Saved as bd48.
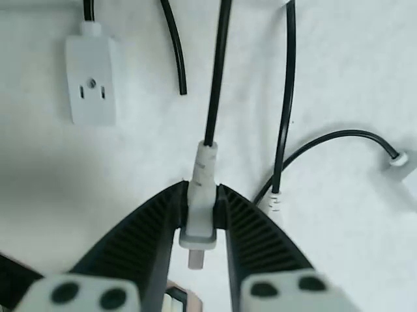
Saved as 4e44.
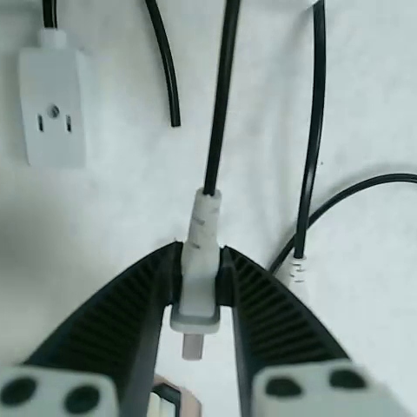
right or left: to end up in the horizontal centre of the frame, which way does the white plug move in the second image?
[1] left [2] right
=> [2]
